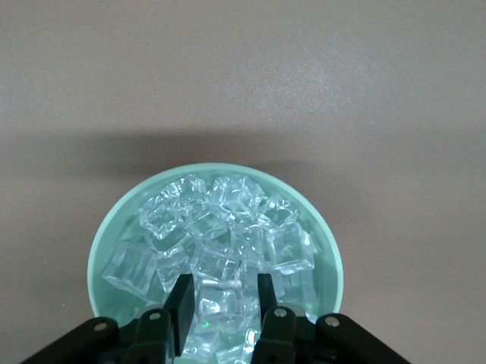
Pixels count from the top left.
Prompt: How wide must the gripper open to fit around the ice @ column 289, row 246 in m? Digits only.
Response: 0.025

